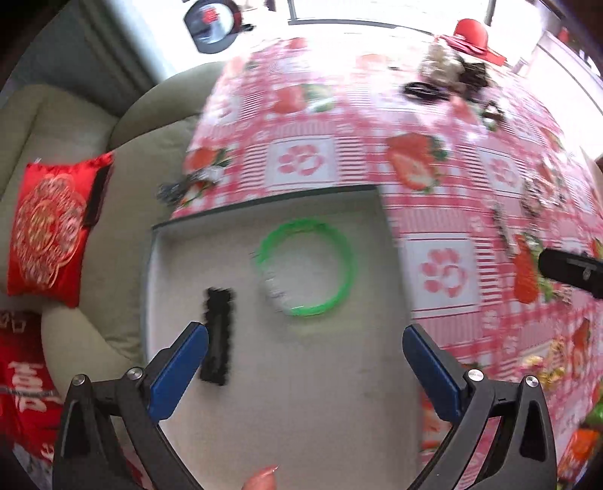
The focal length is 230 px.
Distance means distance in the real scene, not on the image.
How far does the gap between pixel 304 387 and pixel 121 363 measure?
365 mm

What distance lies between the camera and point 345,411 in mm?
151

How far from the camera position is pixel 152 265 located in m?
0.182

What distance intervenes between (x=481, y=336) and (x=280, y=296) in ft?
0.608

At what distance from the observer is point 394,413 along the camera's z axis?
0.145 m

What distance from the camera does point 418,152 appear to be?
0.217 m

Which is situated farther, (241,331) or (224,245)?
(224,245)

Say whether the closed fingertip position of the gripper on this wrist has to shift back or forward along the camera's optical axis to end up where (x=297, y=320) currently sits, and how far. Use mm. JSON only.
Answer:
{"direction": "forward", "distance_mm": 47}

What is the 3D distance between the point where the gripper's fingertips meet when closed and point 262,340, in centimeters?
6.4

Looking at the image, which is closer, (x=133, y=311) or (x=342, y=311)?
(x=342, y=311)

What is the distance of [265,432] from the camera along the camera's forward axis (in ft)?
0.495

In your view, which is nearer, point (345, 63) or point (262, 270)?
point (262, 270)

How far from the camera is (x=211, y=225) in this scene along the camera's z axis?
7.75 inches

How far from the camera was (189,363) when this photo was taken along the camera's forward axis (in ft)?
0.282

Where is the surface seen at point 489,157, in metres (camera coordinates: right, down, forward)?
(0.238, -0.128, 0.207)

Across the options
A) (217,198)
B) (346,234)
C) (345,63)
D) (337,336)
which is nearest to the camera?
(337,336)

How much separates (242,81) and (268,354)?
15.96 inches

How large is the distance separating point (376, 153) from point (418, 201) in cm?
6.9

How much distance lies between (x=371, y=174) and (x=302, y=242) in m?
0.101

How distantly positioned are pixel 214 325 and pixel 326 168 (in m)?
0.182

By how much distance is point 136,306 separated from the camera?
0.326 m

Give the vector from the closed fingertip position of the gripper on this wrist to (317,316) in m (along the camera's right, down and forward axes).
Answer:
(0.011, 0.011, 0.046)

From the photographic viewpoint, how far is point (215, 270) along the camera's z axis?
0.650ft

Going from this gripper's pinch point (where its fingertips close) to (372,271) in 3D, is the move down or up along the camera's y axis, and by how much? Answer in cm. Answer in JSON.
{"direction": "up", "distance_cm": 2.3}

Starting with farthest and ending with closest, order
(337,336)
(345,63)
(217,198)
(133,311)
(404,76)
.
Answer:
1. (133,311)
2. (345,63)
3. (404,76)
4. (217,198)
5. (337,336)

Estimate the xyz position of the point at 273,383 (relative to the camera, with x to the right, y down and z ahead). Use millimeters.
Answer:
(-25, 100, 164)

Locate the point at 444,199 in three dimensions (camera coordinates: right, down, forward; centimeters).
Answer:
(14.0, -5.8, 19.7)
